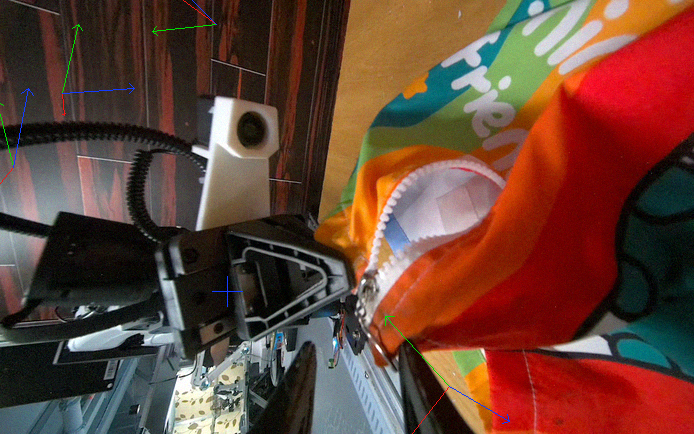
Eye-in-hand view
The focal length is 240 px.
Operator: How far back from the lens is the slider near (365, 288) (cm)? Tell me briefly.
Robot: That's 10.8 cm.
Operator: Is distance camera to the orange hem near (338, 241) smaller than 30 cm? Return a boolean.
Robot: true
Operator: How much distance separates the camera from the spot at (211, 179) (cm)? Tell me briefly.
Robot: It's roughly 15.3 cm from the lens.
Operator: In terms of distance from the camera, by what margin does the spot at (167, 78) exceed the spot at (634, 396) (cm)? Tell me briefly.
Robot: Estimated 38.0 cm.
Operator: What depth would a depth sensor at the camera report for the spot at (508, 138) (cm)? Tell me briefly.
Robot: The depth is 14.6 cm.
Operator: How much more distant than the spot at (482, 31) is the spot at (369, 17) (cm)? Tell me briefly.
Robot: About 21.4 cm further away.
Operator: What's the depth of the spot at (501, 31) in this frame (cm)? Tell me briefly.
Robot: The spot at (501, 31) sits about 14.8 cm away.
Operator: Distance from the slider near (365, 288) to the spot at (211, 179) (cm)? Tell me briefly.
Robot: ~11.7 cm
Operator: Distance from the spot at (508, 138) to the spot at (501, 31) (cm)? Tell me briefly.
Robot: Just about 6.2 cm.
